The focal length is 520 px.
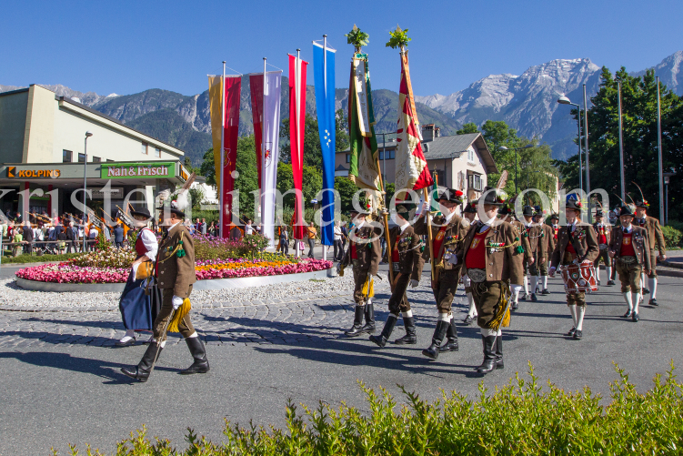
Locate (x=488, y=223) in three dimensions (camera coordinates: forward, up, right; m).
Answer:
(6.01, 0.06, 1.63)

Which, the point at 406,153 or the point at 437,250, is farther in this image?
the point at 406,153

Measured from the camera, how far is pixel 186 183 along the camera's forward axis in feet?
26.6

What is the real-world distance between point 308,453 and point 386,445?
1.52ft

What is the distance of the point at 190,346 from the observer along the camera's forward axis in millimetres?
5554

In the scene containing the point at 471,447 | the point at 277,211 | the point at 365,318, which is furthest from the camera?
the point at 277,211

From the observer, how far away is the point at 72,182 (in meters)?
38.0

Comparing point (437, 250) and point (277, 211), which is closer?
point (437, 250)

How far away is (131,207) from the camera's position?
249 inches

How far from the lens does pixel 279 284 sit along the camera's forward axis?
12296mm

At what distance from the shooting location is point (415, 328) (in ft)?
26.6

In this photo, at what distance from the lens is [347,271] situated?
1595 centimetres

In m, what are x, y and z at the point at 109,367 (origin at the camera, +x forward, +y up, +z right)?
(5.85, -1.60, -2.67)

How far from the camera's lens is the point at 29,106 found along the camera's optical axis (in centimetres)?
3794

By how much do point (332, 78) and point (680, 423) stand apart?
15.6 metres

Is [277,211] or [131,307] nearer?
[131,307]

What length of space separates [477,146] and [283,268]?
50703 millimetres

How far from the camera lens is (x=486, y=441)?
111 inches

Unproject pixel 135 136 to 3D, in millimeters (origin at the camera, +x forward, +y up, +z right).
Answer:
(49877, 9105, -20488)

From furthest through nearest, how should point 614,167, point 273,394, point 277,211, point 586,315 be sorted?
1. point 614,167
2. point 277,211
3. point 586,315
4. point 273,394

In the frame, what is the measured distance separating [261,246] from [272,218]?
1.89 meters

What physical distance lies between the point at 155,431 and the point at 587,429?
3.00 meters

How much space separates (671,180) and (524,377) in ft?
126
